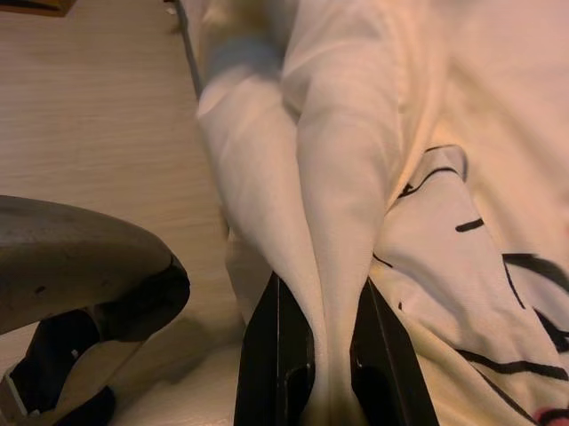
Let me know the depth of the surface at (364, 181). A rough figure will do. Approximately 8 cm.
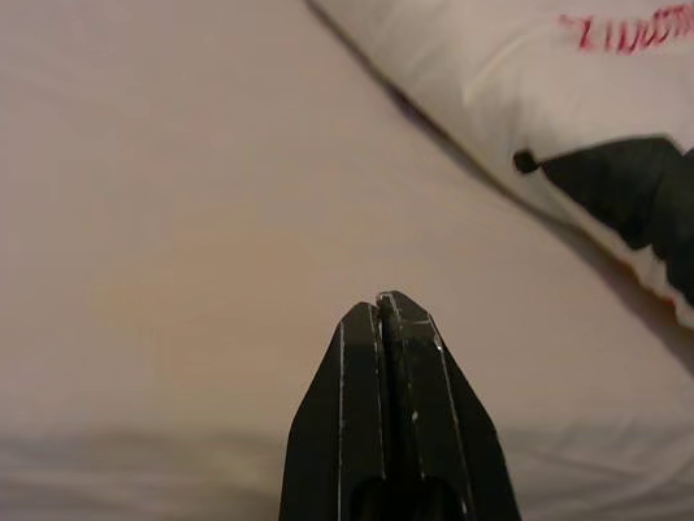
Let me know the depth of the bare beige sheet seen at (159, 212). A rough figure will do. Approximately 32 cm.
